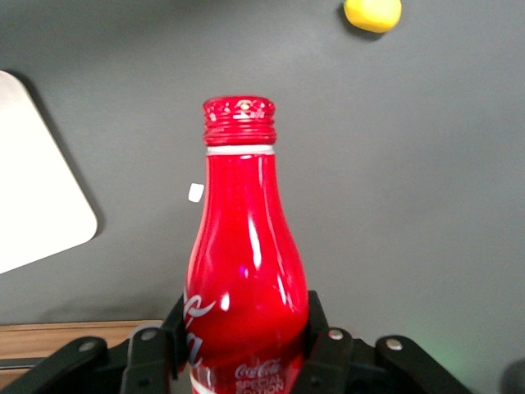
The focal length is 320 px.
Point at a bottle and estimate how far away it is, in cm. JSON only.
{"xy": [244, 289], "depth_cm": 11.0}
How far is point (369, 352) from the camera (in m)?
0.103
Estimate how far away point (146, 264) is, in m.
0.519
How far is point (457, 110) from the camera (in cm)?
51.7
